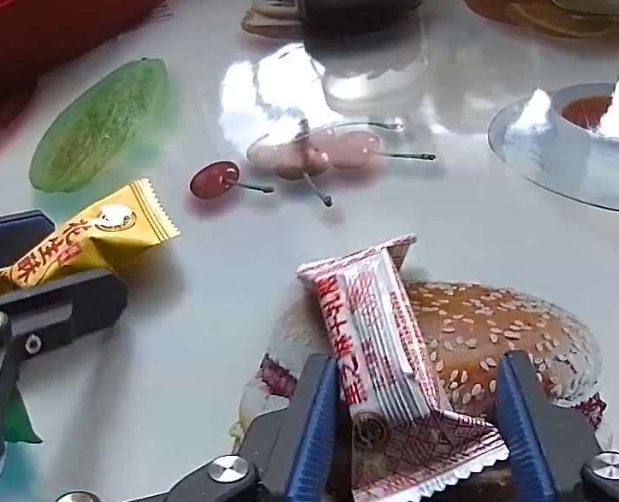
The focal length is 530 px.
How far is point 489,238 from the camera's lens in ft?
0.48

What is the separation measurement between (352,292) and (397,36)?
13.9cm

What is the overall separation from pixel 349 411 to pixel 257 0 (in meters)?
0.24

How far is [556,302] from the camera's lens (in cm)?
12.9

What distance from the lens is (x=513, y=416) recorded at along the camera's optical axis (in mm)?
92

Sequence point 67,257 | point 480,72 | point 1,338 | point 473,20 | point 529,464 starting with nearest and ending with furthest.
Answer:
1. point 529,464
2. point 1,338
3. point 67,257
4. point 480,72
5. point 473,20

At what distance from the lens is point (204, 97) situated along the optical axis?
8.78 inches

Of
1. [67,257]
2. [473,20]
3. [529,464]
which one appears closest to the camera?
[529,464]

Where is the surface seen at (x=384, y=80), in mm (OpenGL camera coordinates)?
(29, 68, -200)

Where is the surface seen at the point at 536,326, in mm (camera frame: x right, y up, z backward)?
(58, -20, -126)

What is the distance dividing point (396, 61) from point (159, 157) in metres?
0.10

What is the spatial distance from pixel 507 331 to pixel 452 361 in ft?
0.05

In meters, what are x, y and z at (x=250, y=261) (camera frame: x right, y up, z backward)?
(-0.018, -0.003, -0.163)

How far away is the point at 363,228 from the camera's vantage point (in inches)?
6.28

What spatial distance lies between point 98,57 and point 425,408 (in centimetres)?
27.2

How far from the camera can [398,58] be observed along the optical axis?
0.680 feet

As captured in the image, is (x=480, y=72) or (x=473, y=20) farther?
(x=473, y=20)

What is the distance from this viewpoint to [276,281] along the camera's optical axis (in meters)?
0.16

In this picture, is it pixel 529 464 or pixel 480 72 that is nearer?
pixel 529 464

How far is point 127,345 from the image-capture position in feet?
0.51

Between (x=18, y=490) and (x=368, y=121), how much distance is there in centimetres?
17.6

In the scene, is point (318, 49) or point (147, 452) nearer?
point (147, 452)

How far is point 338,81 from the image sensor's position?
206 millimetres
